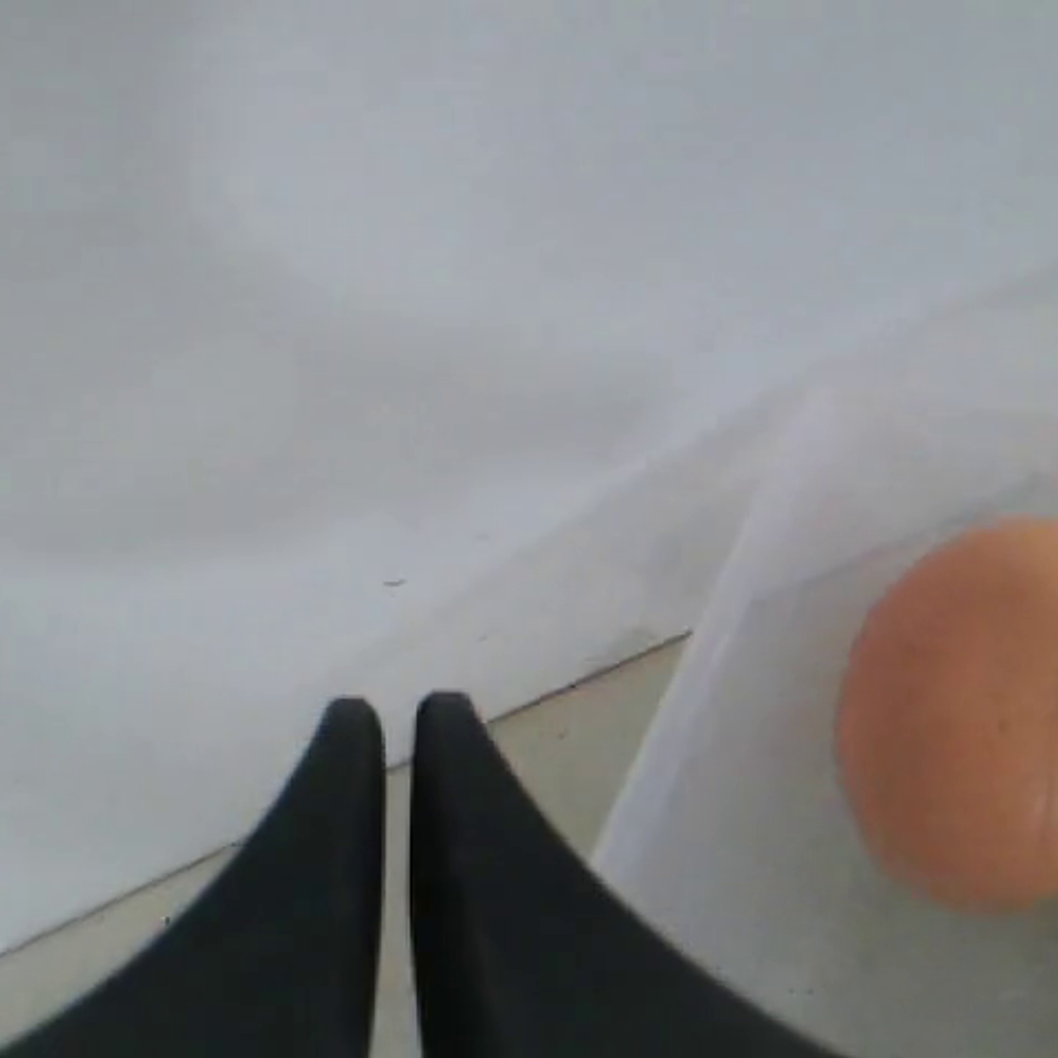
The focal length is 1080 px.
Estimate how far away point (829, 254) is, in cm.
16.3
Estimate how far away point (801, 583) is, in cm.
22.5
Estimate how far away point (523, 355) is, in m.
0.174
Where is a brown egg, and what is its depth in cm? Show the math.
Position in the image: (968, 732)
Edges: (969, 532), (969, 907)
Apparent span = 907 - 532 = 375 px
Real span ≈ 5.5 cm
Depth = focal length × real span / apparent span = 1080 × 5.5 / 375 = 15.8 cm
